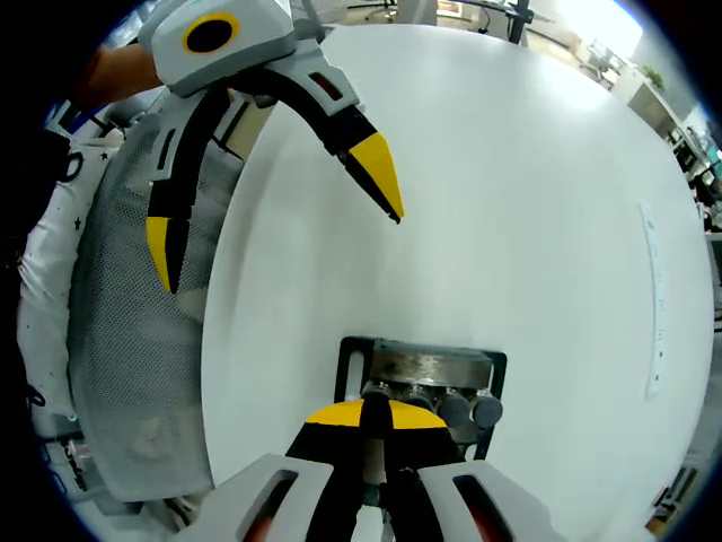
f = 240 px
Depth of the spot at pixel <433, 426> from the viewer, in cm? That's 8.0 cm.
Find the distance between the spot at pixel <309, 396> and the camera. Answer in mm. Roughly 190 mm from the viewpoint.
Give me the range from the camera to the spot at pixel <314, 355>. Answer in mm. Around 195 mm.
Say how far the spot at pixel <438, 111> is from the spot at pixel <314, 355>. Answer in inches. I get 11.9 in.
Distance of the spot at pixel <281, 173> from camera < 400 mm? yes
